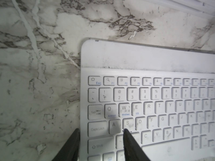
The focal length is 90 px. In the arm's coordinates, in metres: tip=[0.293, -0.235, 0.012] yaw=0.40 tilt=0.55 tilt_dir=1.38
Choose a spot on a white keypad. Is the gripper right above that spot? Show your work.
White keypad: pixel (149, 106)
Spot straight below the gripper: (100, 132)
Error right in the picture ≈ 0.058 m
Error up in the picture ≈ 0.023 m
Picture right, in the arm's axes = (cos(yaw), sin(yaw)) = (cos(0.40), sin(0.40)) = (0.921, 0.389)
Picture up, in the arm's axes = (-sin(yaw), cos(yaw)) = (-0.389, 0.921)
Move = error right · picture right + error up · picture up = 0.058 · (0.921, 0.389) + 0.023 · (-0.389, 0.921) = (0.044, 0.044) m
New position = tip + move = (0.293, -0.235) + (0.044, 0.044) = (0.337, -0.191) m
Length of the move = √(0.044² + 0.044²) = 0.062 m
Lined up (within 0.02 m)? 0.062 ≥ 0.02, so no
